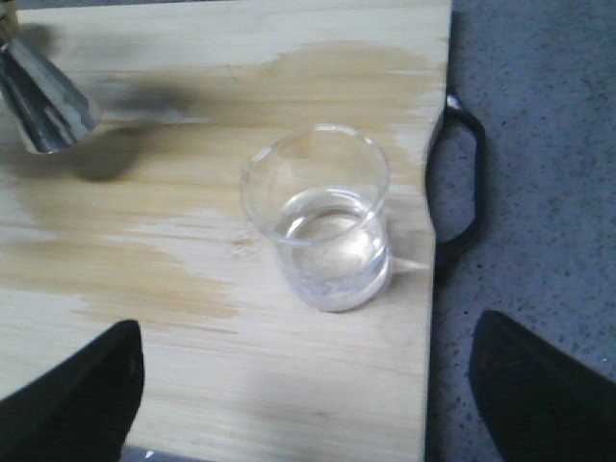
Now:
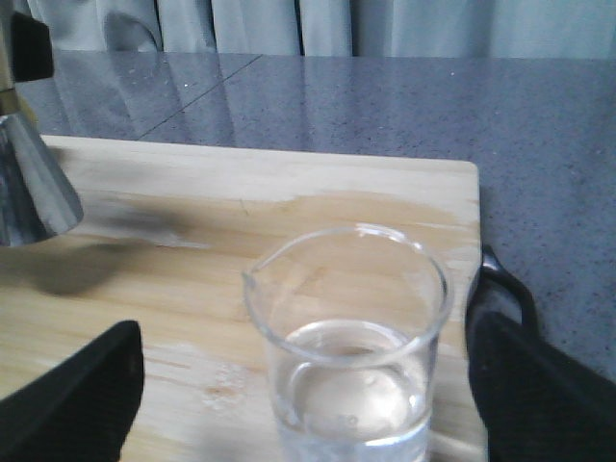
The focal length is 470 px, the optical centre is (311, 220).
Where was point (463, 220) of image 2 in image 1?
[432, 63]
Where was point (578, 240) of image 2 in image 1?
[540, 63]
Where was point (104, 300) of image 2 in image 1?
[136, 181]
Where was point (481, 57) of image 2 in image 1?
out of view
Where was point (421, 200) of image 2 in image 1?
[394, 44]
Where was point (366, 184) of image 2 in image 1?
[343, 31]
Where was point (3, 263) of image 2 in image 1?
[41, 157]
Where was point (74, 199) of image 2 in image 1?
[85, 101]
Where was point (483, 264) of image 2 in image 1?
[447, 105]
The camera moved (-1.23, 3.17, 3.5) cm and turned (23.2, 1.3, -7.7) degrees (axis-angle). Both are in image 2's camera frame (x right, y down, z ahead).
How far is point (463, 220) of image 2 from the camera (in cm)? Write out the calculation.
In image 1: (432, 63)
Lens distortion: small
With the camera's turn undone = (432, 63) rotated by (-23.2, -1.3, 7.7) degrees = (422, 275)
Shift in y = 275 − 220 = 55 px
Pixels from centre = 275 − 220 = 55 px
Depth = (focal length × move down − pixels from centre × move ahead) ÷ shift = (470 × 3.17 − 55 × 3.5) ÷ 55 = (1489.9 − 192.5) ÷ 55 = 1297.4 ÷ 55 = 23.6 cm
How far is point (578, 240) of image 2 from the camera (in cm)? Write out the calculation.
In image 1: (540, 63)
Lens distortion: small
With the camera's turn undone = (540, 63) rotated by (-23.2, -1.3, 7.7) degrees = (524, 289)
Shift in x = 524 − 578 = -54 px
Pixels from centre = 524 − 311 = 213 px
Depth = (focal length × move right − pixels from centre × move ahead) ÷ shift = (470 × (-1.23) − 213 × 3.5) ÷ (-54) = (-578.1 − 745.5) ÷ (-54) = -1323.6 ÷ (-54) = 24.5 cm
